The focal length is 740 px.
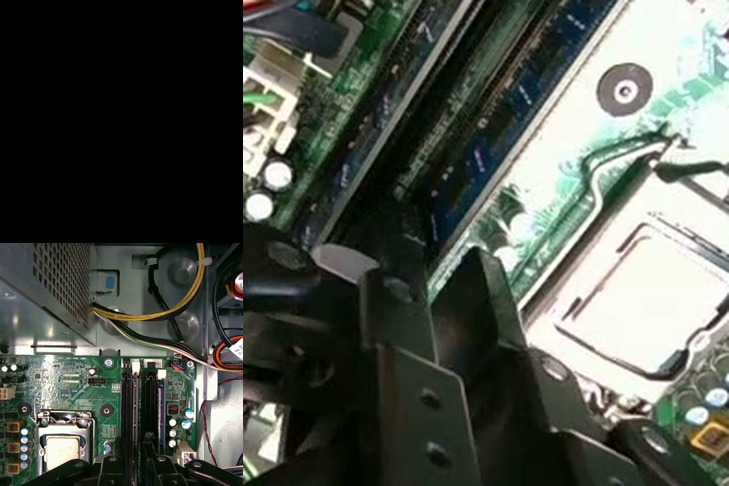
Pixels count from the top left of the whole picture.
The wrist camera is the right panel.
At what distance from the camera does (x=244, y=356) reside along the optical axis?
0.10 metres

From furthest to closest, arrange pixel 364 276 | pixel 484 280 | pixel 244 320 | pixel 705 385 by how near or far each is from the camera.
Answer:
1. pixel 705 385
2. pixel 484 280
3. pixel 364 276
4. pixel 244 320

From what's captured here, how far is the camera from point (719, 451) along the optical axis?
0.21 meters

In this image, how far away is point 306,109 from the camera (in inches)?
6.13

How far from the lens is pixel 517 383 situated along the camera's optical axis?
121mm

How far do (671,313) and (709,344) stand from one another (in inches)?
0.60

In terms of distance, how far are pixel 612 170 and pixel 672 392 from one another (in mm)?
67

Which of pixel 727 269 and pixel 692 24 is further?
pixel 727 269

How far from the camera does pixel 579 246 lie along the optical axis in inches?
7.06

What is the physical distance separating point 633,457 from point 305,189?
88mm

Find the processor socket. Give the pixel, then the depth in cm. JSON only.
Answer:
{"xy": [650, 289], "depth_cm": 18.5}

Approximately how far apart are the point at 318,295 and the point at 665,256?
0.10 metres

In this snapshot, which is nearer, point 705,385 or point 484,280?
point 484,280

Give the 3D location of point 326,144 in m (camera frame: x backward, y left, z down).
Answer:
(-0.157, 0.034, -0.021)

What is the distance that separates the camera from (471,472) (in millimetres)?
83

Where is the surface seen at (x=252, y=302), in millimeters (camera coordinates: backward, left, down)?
(-100, 33, 8)

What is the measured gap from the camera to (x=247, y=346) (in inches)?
4.04

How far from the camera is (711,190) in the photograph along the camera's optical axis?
0.18 meters
